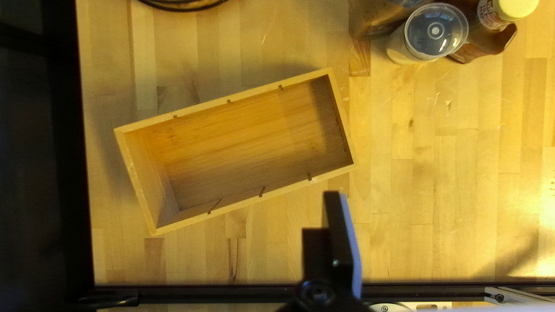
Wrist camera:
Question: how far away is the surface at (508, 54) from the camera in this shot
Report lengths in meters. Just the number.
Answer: 0.587

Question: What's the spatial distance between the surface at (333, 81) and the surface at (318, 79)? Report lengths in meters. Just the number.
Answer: 0.034

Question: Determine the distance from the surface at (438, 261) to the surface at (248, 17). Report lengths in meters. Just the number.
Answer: 0.413

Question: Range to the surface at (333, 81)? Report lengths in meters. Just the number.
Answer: 0.544

